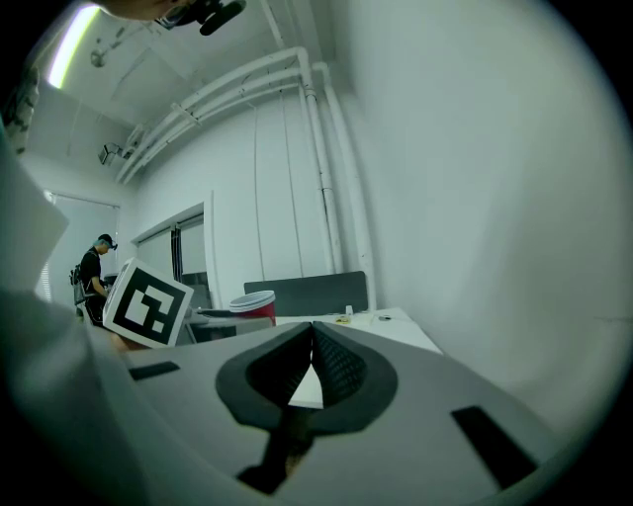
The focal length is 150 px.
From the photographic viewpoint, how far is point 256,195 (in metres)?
1.13

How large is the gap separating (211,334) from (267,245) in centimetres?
101.4

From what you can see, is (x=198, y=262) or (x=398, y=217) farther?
(x=198, y=262)

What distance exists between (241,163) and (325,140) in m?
0.77

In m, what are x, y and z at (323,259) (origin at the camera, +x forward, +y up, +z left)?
(1.020, -0.051, -0.063)

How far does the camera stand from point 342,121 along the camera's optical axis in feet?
3.19

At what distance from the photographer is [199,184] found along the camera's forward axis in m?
1.27

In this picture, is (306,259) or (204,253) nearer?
(306,259)

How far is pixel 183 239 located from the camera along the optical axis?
1498 millimetres

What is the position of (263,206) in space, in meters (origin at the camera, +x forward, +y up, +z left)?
(1.120, 0.360, 0.400)

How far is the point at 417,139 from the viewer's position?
0.49 metres

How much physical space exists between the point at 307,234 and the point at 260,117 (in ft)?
4.41

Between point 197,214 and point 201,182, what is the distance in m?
0.38

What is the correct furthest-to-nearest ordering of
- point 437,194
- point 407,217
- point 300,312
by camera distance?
point 300,312
point 407,217
point 437,194

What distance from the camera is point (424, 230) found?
62.5 centimetres

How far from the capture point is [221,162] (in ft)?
4.03

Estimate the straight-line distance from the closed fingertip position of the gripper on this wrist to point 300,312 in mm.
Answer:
892

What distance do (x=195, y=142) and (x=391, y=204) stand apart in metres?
2.32

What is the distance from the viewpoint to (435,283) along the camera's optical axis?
56.6 cm

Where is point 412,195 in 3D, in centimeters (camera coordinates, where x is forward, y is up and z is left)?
(68.1, 29.8, -51.5)

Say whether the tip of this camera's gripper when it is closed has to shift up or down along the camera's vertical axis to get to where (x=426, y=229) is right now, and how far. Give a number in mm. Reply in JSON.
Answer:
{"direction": "up", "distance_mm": 156}

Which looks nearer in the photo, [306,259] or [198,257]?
[306,259]

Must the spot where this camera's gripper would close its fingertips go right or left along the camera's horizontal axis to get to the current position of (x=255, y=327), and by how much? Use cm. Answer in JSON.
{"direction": "left", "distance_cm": 6.8}

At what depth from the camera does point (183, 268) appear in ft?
4.89

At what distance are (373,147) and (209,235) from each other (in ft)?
5.13

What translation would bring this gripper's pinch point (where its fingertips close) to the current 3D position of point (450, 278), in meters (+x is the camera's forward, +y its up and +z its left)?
(0.353, -0.048, -0.530)

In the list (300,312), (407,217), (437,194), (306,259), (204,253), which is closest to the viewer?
(437,194)
